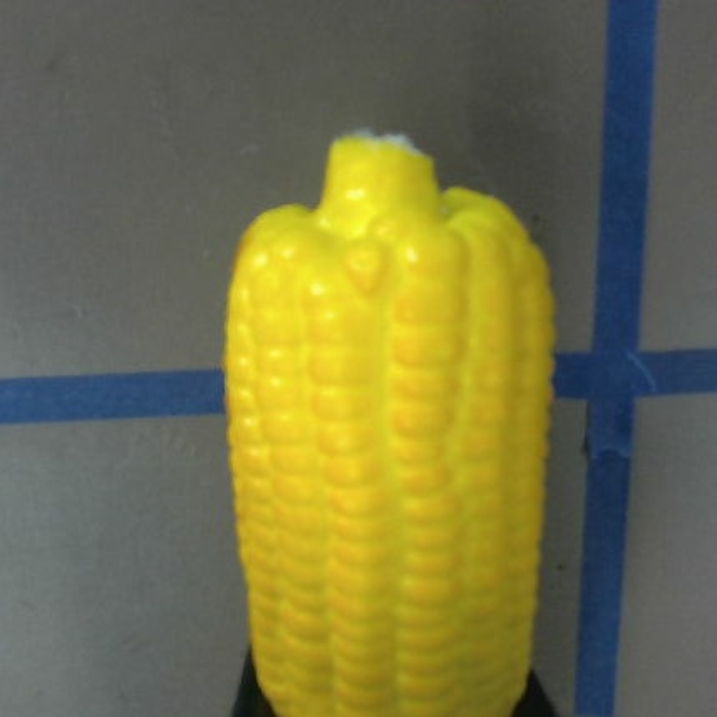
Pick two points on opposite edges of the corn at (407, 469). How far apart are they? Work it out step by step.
Physical span: about 4.5 cm
Edges: (230, 469), (545, 469)
Apparent span = 545 - 230 = 315 px
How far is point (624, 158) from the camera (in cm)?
15.9
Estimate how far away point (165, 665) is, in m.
0.185
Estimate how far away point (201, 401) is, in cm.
16.9
